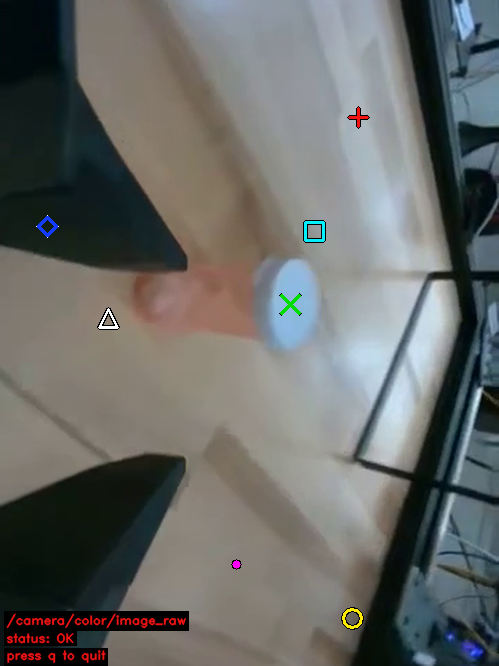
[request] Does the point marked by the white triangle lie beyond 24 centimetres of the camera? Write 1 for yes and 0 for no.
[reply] 0
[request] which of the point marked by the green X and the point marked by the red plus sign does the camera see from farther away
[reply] The point marked by the red plus sign
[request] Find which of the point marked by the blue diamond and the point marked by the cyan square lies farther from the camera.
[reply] The point marked by the cyan square
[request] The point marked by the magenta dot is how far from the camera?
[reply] 22.3 centimetres
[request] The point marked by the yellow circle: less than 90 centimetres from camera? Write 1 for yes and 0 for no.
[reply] 1
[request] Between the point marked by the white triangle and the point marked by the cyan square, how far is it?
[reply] 14.2 centimetres
